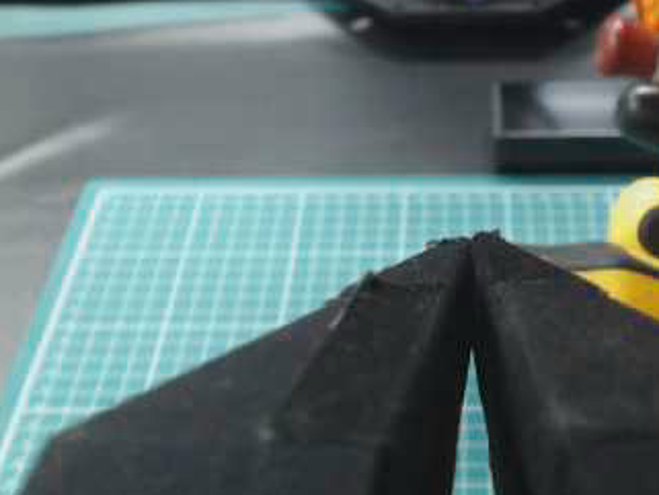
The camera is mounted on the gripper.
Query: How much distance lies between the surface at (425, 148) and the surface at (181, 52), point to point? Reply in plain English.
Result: The estimated distance from the surface at (181, 52) to the surface at (425, 148) is 15.2 centimeters.
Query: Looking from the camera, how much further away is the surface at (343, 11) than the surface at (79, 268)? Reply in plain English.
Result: Depth-wise, the surface at (343, 11) exceeds the surface at (79, 268) by 13.6 centimeters.
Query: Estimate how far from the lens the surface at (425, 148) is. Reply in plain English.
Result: The depth of the surface at (425, 148) is 59.9 centimeters.
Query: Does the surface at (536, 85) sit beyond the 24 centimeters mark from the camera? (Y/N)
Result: Y.
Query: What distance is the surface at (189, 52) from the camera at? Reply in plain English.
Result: The depth of the surface at (189, 52) is 67.9 centimeters.
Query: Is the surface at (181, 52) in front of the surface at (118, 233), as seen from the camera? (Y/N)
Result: N.
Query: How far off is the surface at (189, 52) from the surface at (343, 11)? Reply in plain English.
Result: As the crow flies, the surface at (343, 11) to the surface at (189, 52) is 8.3 centimeters.
